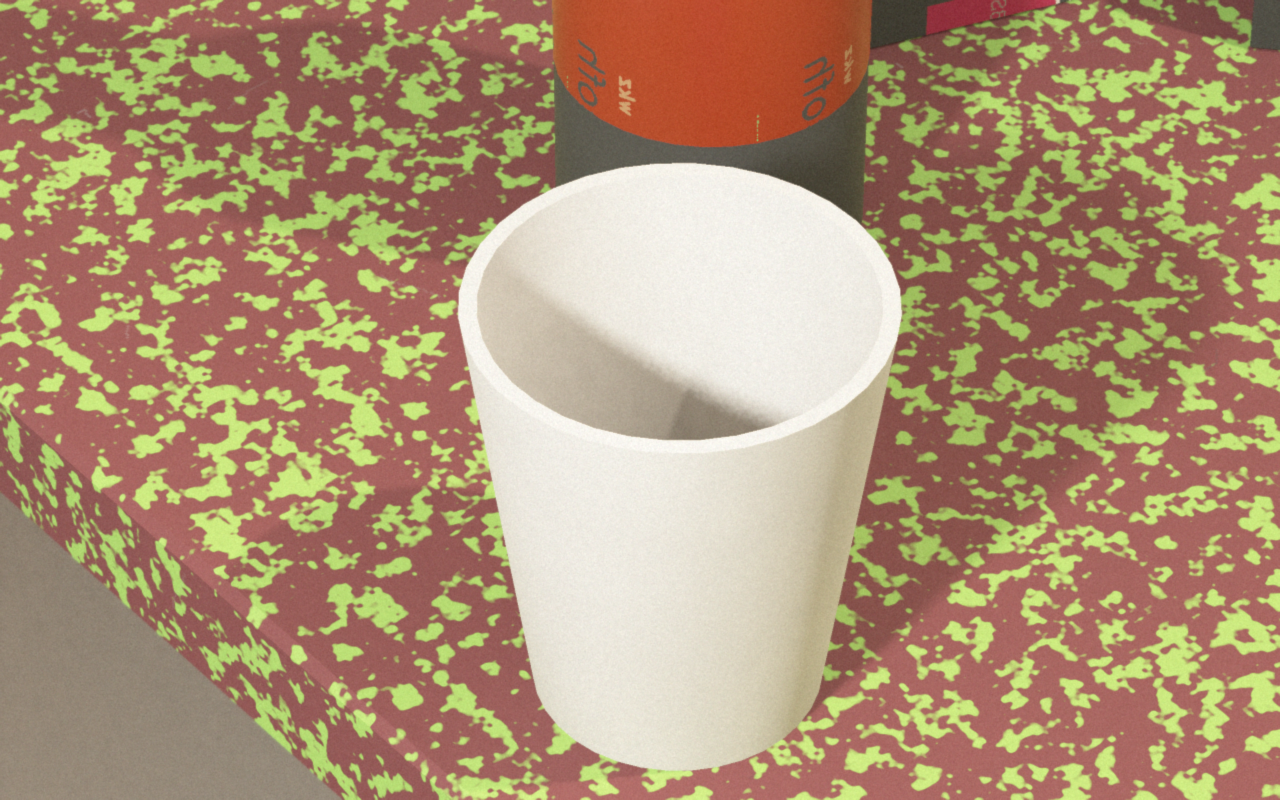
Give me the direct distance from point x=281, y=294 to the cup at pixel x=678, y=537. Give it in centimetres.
16.6
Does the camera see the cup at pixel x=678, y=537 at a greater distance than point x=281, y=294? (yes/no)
no
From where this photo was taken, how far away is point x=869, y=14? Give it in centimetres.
90.6
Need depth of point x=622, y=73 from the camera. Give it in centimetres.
89.0
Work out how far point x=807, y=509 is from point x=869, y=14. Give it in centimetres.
14.7
